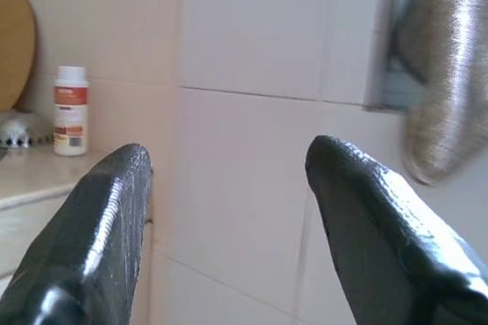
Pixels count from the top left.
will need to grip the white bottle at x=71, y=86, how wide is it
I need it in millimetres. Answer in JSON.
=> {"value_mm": 49}
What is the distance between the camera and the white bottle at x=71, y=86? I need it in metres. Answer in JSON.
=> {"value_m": 0.54}
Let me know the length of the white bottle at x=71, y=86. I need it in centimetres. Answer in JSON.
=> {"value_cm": 13}
